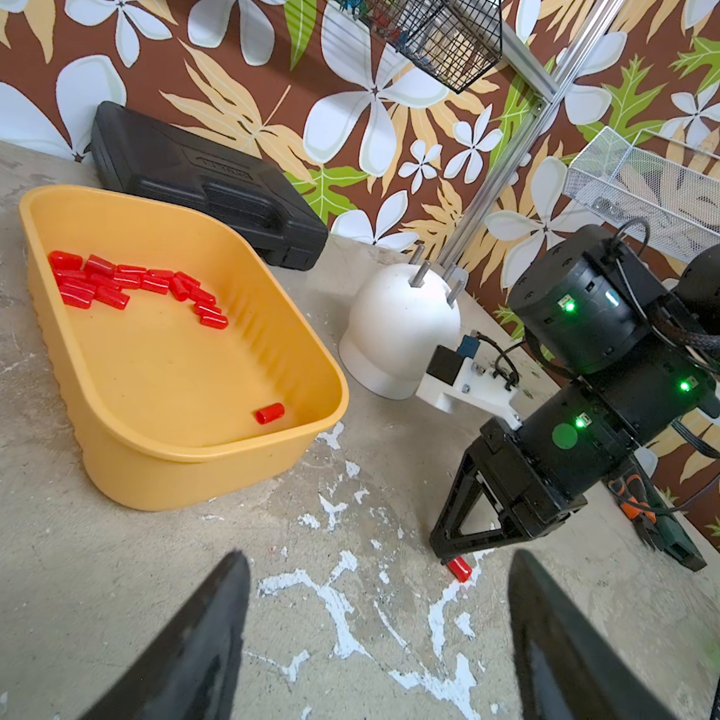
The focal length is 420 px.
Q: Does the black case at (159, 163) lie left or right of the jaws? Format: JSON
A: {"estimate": "left"}
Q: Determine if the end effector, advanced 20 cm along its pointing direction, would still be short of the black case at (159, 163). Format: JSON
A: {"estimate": true}
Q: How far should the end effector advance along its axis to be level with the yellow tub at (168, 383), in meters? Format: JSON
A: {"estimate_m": 0.196}
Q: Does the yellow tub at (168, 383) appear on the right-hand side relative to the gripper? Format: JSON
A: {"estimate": false}
